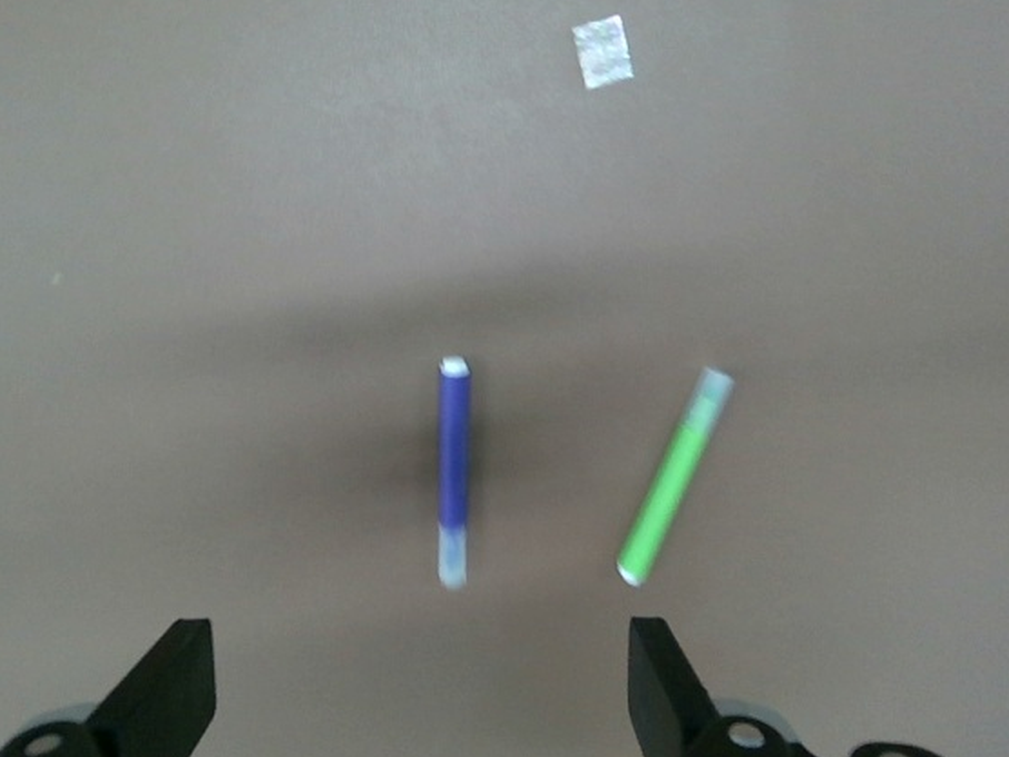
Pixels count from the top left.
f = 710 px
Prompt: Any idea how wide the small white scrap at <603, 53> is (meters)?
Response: Something like 0.024 meters.

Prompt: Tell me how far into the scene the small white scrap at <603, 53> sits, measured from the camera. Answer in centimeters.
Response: The depth is 34.3 centimeters.

